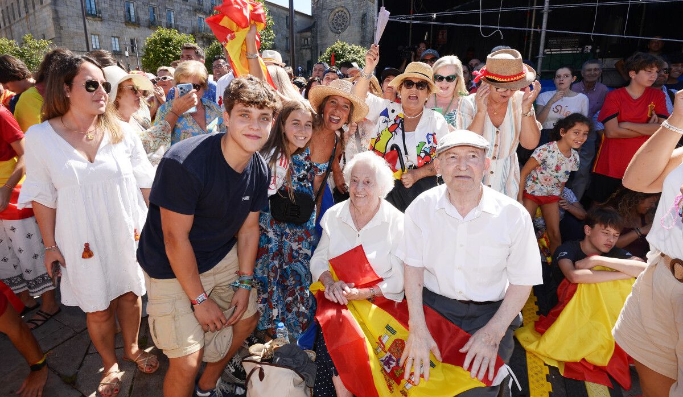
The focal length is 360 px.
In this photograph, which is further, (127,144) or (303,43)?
(303,43)

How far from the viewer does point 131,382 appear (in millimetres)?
2682

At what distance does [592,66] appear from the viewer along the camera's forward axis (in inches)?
201

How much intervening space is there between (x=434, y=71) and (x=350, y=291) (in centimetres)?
295

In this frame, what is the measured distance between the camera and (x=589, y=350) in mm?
2695

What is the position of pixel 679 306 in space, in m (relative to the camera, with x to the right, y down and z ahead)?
(1.57, 0.50, 1.66)

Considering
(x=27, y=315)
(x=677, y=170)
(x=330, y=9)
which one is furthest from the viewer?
(x=330, y=9)

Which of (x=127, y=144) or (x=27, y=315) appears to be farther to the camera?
(x=27, y=315)

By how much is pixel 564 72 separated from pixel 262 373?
17.0 feet

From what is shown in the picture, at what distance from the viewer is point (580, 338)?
2.77 meters

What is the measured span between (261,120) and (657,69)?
4.65 m

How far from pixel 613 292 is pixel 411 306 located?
1.79 meters

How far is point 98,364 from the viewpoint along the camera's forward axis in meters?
2.89

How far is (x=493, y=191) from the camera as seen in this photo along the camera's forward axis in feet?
7.25

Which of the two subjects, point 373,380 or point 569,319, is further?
point 569,319

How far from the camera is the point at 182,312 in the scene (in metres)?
2.15

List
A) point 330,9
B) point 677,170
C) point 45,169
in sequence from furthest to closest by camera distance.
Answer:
point 330,9 → point 45,169 → point 677,170

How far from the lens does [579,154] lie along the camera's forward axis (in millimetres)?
4867

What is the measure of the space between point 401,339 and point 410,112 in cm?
219

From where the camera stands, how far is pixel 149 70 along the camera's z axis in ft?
97.8

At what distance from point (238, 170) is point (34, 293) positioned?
9.19ft

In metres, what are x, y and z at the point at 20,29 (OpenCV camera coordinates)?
(-32.51, -17.13, 36.09)

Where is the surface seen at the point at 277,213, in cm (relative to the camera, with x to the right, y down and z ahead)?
(-53, 12, 294)
